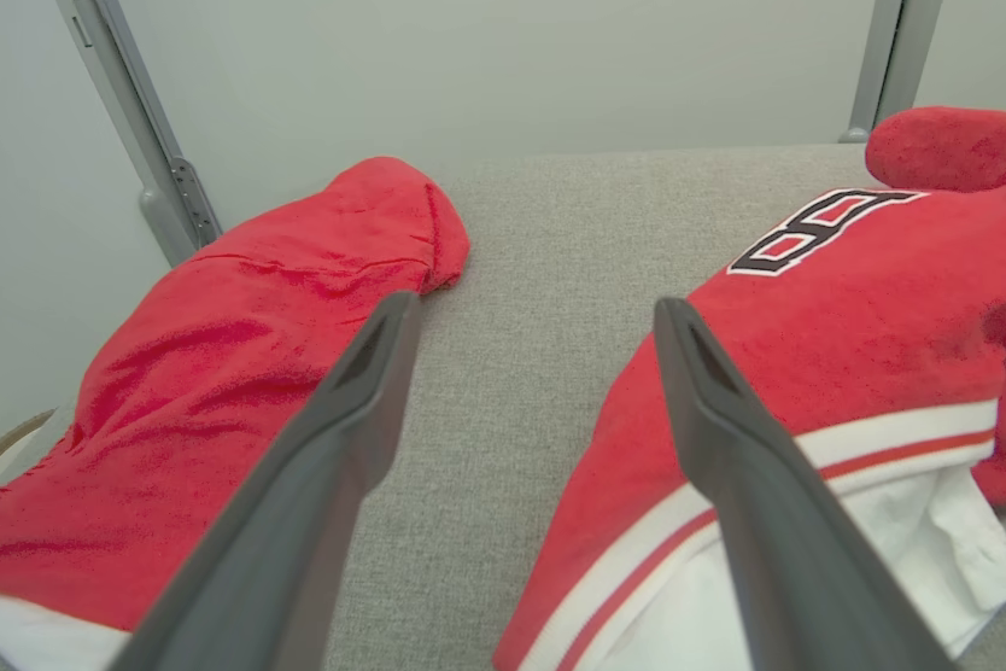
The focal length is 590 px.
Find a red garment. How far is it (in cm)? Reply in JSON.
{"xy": [76, 540], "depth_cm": 19.5}
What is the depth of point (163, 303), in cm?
24.1
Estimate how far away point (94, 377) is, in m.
0.228
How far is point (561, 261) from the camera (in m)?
0.323
